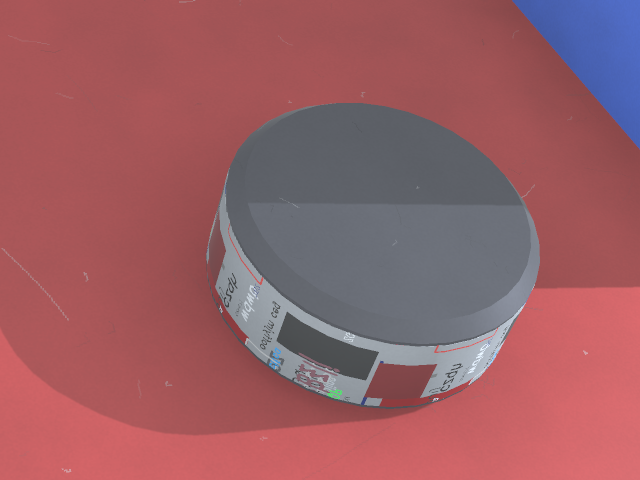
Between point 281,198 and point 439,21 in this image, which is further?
point 439,21

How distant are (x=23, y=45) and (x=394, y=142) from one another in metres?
0.122

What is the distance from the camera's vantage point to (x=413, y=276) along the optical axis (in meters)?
0.340

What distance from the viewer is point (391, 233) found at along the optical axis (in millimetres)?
348

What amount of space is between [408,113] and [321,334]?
0.264 ft

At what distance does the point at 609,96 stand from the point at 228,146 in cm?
13.8

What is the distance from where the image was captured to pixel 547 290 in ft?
1.310

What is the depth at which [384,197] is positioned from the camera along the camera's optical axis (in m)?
0.357

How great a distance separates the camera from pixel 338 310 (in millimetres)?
328

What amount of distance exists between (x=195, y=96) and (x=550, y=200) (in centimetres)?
11.4

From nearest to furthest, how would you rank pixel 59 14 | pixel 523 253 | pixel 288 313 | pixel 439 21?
pixel 288 313
pixel 523 253
pixel 59 14
pixel 439 21

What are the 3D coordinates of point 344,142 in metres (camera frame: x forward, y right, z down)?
(0.367, 0.007, -0.026)

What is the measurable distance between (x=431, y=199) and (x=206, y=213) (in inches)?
2.61

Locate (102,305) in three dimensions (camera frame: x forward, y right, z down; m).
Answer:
(0.354, -0.056, 0.017)

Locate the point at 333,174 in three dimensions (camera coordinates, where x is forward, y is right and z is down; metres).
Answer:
(0.358, 0.004, -0.017)

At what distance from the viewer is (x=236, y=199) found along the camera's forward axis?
0.345 metres

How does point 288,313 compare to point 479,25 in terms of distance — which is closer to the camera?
point 288,313

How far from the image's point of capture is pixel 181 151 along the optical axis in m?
0.400

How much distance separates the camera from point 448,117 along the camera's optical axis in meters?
0.442

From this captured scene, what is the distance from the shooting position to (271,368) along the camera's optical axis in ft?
1.144

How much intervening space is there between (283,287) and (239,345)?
0.107 ft

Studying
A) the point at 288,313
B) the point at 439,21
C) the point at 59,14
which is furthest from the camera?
the point at 439,21
